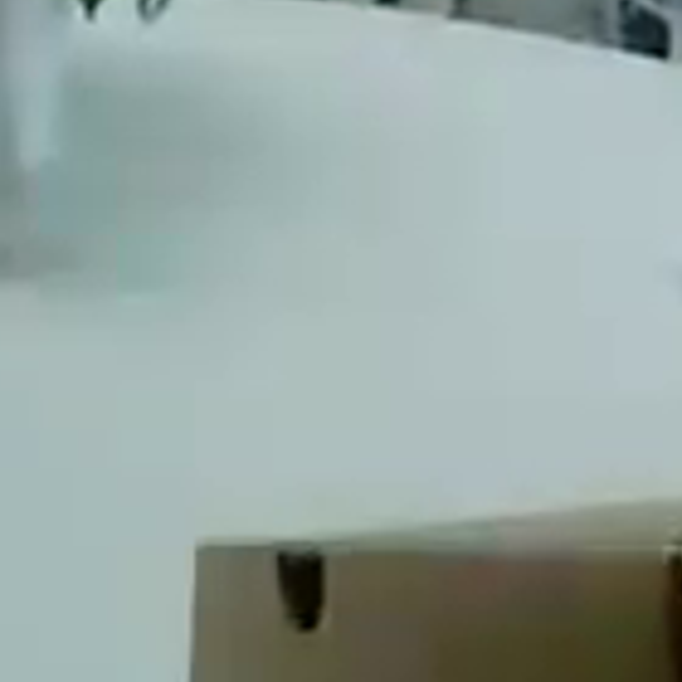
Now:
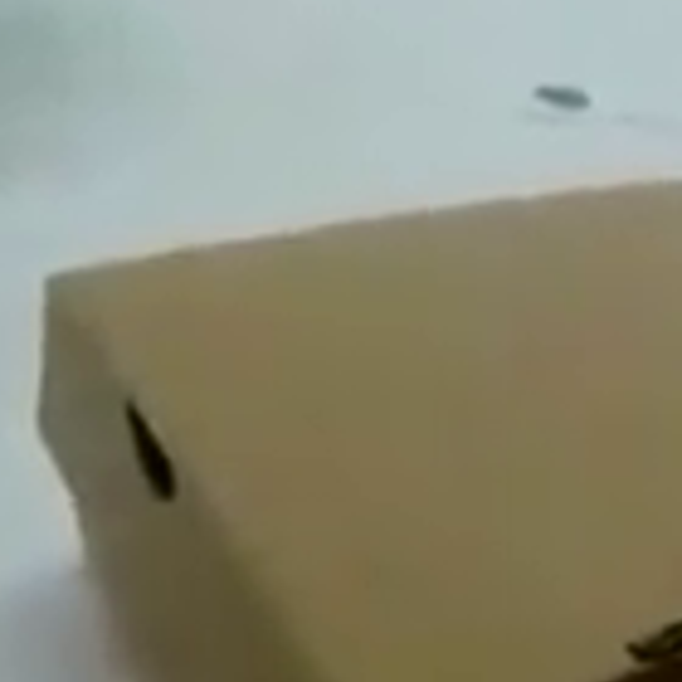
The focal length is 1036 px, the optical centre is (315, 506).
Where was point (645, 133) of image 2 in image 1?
out of view
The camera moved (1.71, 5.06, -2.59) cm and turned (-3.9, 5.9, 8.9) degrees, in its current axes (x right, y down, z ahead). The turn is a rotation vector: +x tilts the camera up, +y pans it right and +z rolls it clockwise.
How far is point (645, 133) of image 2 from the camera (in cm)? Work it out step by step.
Match in image 1: out of view, so can't triangulate
Depth ≈ 58.1 cm
